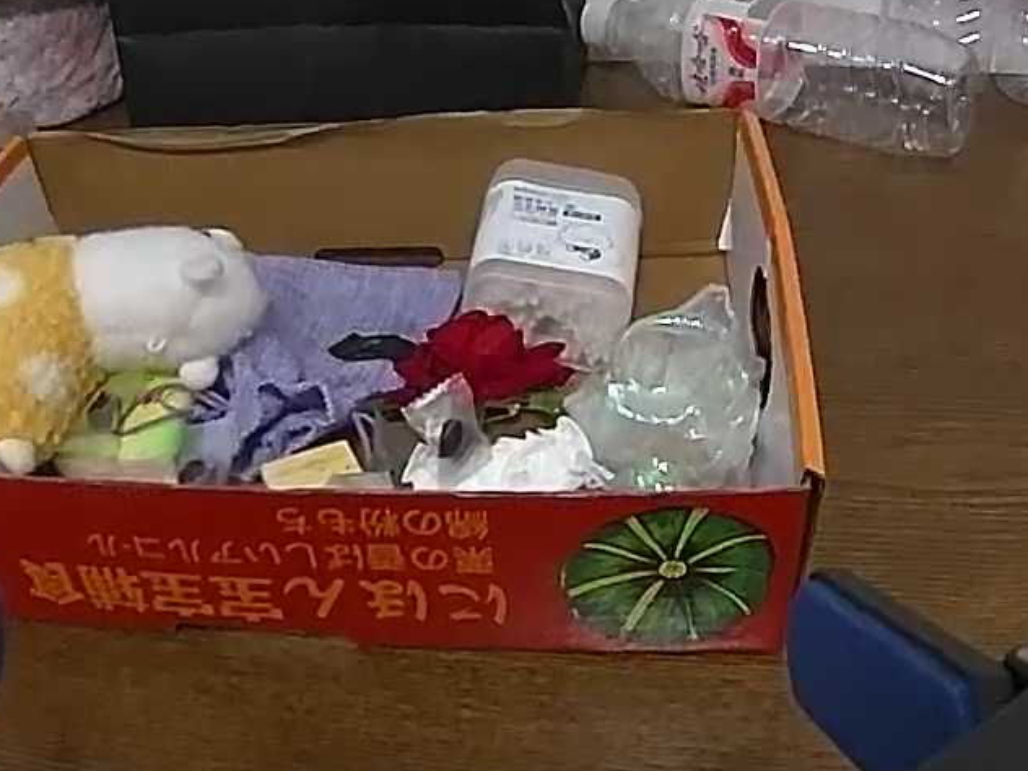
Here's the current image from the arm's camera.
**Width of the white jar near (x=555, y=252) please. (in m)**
Around 0.062 metres.

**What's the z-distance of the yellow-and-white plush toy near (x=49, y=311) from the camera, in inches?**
Around 17.0 inches.

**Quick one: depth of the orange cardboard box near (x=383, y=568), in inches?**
Around 13.3 inches.

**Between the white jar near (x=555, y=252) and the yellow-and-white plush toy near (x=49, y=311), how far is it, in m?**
Around 0.189 metres.

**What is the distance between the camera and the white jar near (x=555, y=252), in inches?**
Around 17.9 inches.

